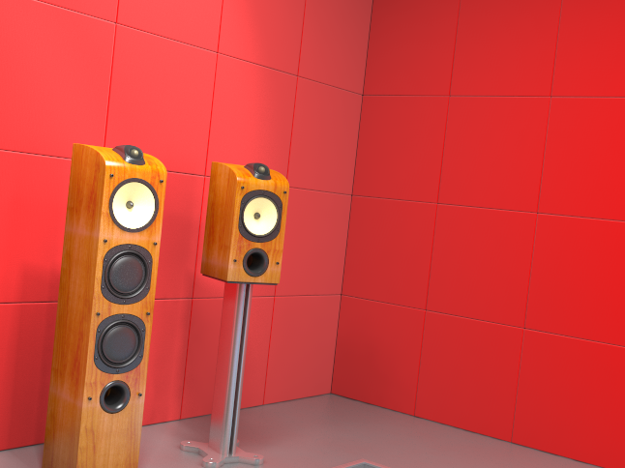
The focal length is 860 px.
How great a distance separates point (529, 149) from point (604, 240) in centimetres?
52

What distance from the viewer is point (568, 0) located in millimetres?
3589

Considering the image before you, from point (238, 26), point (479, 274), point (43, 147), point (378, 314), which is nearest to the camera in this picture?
point (43, 147)

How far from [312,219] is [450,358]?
0.91 metres

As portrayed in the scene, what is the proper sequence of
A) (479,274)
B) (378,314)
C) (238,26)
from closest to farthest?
(238,26) < (479,274) < (378,314)

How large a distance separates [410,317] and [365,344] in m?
0.30

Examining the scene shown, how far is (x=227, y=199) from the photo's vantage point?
297 centimetres

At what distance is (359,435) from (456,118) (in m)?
1.49

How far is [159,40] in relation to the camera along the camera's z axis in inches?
128

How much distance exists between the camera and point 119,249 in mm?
2558

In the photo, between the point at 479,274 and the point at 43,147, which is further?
the point at 479,274

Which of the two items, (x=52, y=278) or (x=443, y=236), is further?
(x=443, y=236)

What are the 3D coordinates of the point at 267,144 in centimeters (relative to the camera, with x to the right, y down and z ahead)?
(-20, -39, 376)

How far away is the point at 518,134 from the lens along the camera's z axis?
3.71 m

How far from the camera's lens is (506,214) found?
12.2ft

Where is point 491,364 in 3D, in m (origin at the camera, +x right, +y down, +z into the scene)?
(0.79, 0.57, 3.75)

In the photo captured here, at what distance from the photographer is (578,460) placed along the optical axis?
3.48 metres

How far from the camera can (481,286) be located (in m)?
3.79

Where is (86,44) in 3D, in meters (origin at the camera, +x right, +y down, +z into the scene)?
(-0.78, -0.65, 3.01)

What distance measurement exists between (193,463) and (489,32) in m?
2.25

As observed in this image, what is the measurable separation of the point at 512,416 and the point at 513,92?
1.41 m

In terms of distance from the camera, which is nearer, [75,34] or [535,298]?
[75,34]

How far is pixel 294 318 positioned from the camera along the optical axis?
4027 mm
